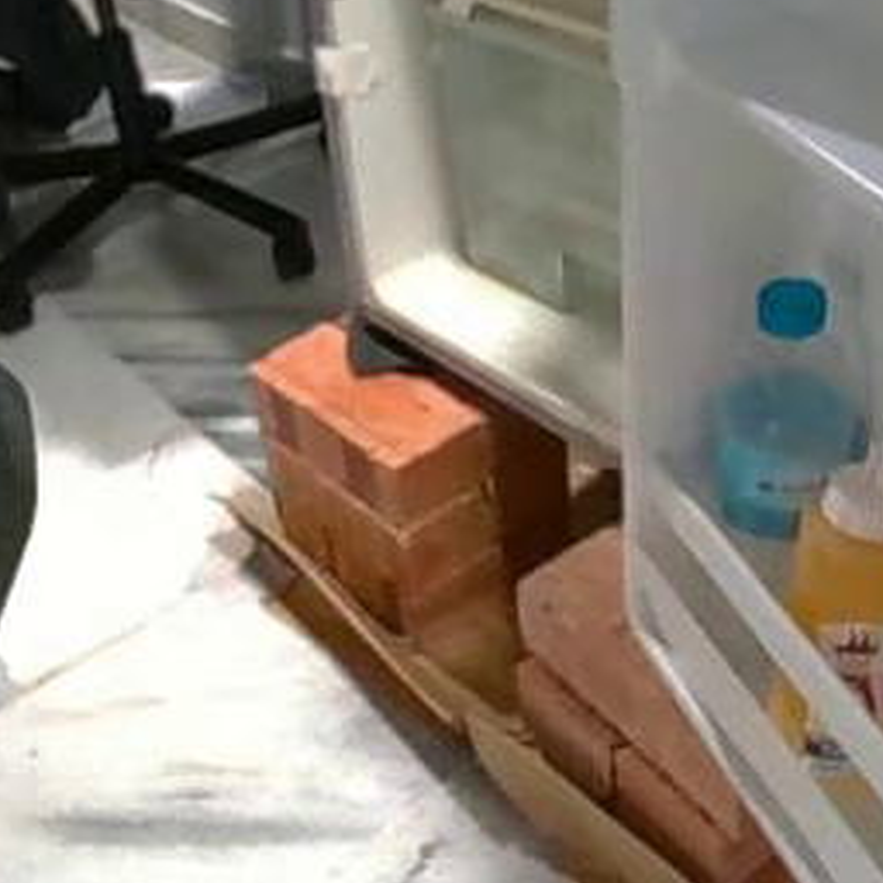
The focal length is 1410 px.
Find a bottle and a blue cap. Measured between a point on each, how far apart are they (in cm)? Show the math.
Bottle: pixel (795, 408), depth ≈ 59.8 cm
Blue cap: pixel (795, 305), depth ≈ 57.6 cm
Offset in the image plane ≈ 4.4 cm
Depth offset = 59.8 - 57.6 = 2.2 cm
Straight-line distance = √(offset in the image plane² + depth offset²) = √(4.4² + 2.2²) = 4.9 cm
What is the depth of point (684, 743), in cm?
80.4
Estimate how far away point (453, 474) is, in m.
1.023
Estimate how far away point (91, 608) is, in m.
1.177
